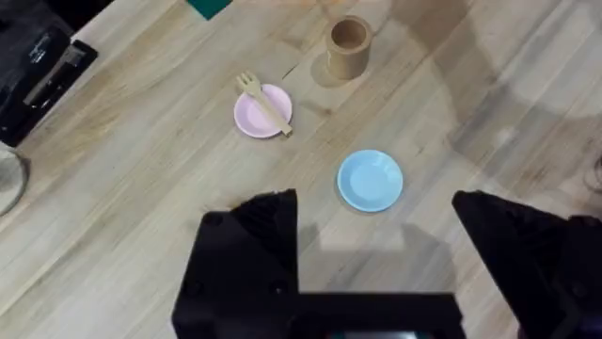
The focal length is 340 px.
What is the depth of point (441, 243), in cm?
40.2
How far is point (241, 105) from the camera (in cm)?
47.0
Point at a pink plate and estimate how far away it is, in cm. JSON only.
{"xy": [254, 122], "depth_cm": 46.7}
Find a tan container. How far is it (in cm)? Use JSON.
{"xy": [350, 36], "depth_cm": 45.5}
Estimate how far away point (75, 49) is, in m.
0.513
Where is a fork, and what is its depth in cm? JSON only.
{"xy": [247, 80], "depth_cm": 46.9}
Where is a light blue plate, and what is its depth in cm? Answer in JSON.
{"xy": [371, 177], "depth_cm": 42.9}
